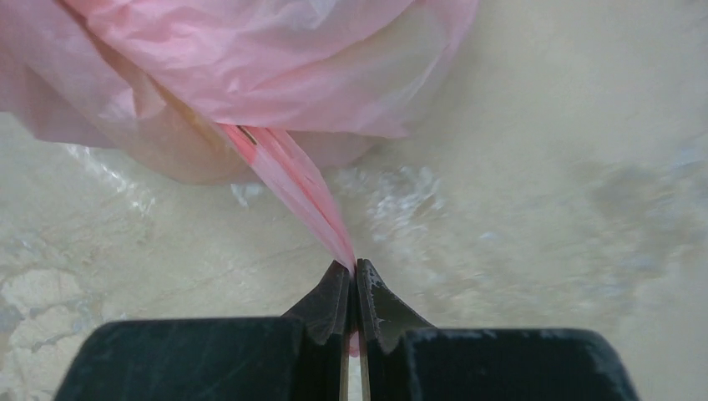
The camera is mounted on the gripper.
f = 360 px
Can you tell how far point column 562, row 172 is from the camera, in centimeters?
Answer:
22.9
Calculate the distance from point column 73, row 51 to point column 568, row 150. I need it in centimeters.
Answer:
27.1
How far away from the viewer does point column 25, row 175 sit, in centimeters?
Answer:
20.8
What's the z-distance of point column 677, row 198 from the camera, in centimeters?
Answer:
23.5
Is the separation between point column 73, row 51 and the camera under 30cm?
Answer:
Yes.
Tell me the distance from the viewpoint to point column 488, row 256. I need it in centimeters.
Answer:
22.9
